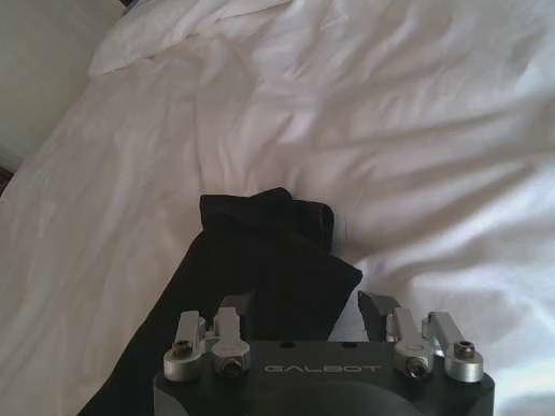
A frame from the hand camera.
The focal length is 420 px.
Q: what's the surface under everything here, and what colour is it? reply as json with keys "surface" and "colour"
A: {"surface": "rumpled bedding", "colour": "white"}
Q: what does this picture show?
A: a robot gripper is held over a dark piece of fabric lying on wrinkled white bedding.
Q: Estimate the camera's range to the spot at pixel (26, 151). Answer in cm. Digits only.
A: 318.1
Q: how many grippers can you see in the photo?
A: there's one gripper.
